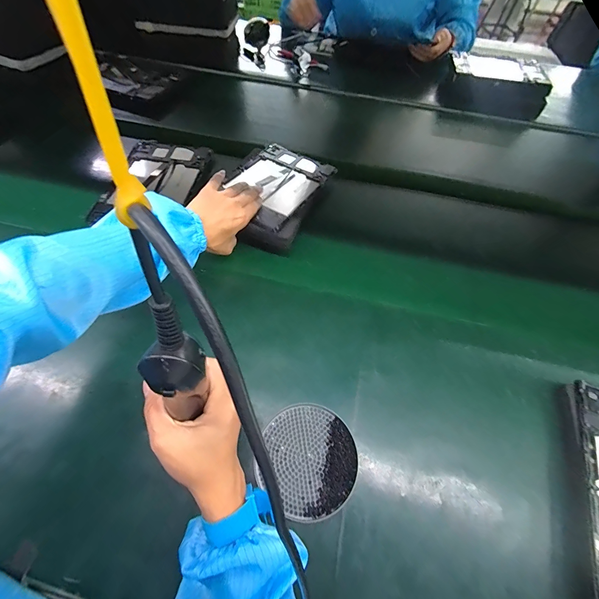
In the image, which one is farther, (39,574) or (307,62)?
(307,62)

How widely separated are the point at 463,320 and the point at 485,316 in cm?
3.9

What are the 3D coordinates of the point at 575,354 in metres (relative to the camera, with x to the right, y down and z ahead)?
(0.388, 0.078, 0.423)

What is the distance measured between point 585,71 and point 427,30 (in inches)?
20.04

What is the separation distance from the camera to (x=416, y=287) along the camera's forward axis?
1.555ft

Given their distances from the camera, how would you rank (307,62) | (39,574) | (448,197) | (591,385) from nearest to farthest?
1. (39,574)
2. (591,385)
3. (448,197)
4. (307,62)

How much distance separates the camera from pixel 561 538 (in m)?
0.301

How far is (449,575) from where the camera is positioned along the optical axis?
29.1cm

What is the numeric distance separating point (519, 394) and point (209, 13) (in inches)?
40.89

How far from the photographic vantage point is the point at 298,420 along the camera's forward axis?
1.169 feet

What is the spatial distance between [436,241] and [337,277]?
210 mm

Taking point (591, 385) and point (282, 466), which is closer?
point (282, 466)

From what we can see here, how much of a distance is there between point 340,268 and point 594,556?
16.19 inches

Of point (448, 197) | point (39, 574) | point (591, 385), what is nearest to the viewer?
point (39, 574)

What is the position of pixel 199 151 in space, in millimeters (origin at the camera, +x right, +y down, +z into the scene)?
(-200, -296, 602)

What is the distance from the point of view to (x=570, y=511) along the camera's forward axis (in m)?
0.307

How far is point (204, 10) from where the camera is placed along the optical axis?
74.6 cm

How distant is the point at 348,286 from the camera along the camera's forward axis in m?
0.465

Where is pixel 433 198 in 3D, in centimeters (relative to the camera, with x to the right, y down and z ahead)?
(26.5, -20.0, 59.6)

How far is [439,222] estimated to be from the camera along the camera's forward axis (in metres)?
0.566

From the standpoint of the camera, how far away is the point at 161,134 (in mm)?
672

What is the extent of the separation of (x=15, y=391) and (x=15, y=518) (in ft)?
0.440
